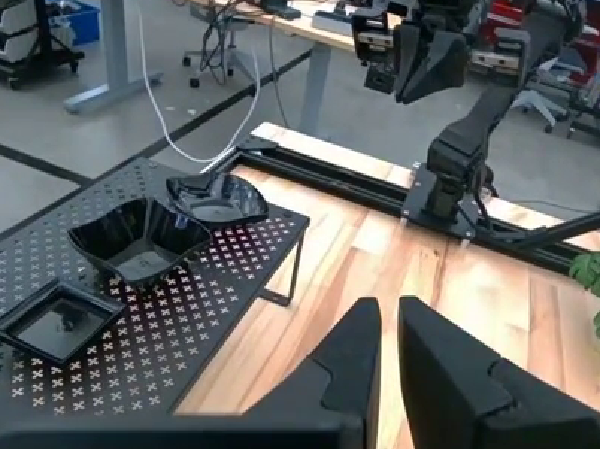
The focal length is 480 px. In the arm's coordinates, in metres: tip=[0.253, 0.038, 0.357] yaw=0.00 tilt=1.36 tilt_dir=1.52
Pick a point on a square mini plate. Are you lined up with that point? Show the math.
Square mini plate: pixel (50, 325)
Where the gripper would land if lowered vertically: below the image
Offset right in the image ≈ -0.183 m
Offset up in the image ≈ 0.176 m
Image right, in the arm's axes = (cos(yaw), sin(yaw)) = (cos(0.00), sin(0.00)) = (1.000, 0.000)
Image up, in the arm's axes = (-sin(yaw), cos(yaw)) = (0.000, 1.000)
Move = offset right × image right + offset up × image up = -0.183 × (1.000, 0.000) + 0.176 × (0.000, 1.000) = (-0.183, 0.176) m
Goal = tip + move = (0.253, 0.038) + (-0.183, 0.176) = (0.070, 0.214) m
Length of the move = √((-0.183)² + 0.176²) = 0.254 m
Lined up (within 0.02 m)? 0.254 ≥ 0.02, so no
